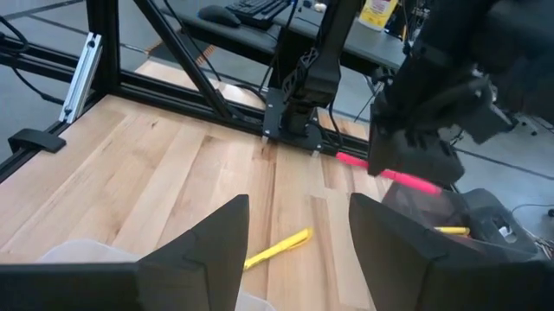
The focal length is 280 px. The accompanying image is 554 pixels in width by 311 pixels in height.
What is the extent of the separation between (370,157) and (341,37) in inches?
9.16

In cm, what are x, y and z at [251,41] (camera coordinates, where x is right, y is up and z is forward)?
(-6.8, 33.6, 81.3)

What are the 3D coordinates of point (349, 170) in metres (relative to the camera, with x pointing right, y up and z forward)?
(0.151, -0.027, 0.566)

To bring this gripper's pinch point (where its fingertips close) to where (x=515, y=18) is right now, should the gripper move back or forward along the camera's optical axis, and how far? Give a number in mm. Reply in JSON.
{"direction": "forward", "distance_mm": 65}

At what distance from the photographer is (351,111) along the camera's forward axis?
108.46 inches

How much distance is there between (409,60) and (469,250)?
230 millimetres

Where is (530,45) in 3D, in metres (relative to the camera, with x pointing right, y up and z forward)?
(0.151, 0.066, 0.165)

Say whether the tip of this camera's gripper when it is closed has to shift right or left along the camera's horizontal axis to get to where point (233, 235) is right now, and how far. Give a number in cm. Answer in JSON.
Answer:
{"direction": "left", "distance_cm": 2.2}

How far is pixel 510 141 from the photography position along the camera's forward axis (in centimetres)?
376.6

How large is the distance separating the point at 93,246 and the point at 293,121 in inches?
15.64

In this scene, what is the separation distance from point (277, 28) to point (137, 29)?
253.8 cm

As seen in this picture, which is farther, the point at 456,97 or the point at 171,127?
the point at 171,127

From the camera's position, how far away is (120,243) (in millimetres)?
318

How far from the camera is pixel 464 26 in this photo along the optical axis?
210 millimetres

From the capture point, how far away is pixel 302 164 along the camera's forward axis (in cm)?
53.5

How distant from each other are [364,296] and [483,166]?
3.281m

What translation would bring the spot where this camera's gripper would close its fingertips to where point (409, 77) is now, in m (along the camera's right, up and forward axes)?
(0.113, 0.092, 0.146)

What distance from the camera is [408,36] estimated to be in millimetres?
1117

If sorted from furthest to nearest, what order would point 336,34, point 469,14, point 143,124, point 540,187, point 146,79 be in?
point 540,187 > point 146,79 > point 143,124 > point 336,34 > point 469,14

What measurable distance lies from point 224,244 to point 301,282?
1.035 feet

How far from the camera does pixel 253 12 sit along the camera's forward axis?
3.044 ft

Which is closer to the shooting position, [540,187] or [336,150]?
[336,150]

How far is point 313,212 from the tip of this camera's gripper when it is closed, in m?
0.350

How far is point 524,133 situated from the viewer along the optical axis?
4217mm

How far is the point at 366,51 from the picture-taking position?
78.4cm

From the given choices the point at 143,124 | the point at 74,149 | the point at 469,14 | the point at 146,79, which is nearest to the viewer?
the point at 469,14

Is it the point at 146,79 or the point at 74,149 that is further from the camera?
the point at 146,79
